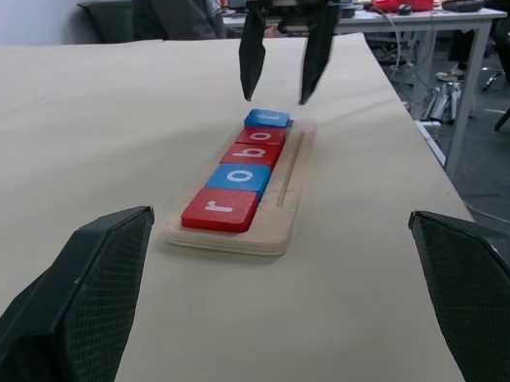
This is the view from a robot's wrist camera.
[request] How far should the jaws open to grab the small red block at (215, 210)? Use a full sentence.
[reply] The true width of the small red block at (215, 210) is 33 mm.
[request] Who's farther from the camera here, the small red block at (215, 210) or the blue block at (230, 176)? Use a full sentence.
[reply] Of the small red block at (215, 210) and the blue block at (230, 176), the camera is farther from the blue block.
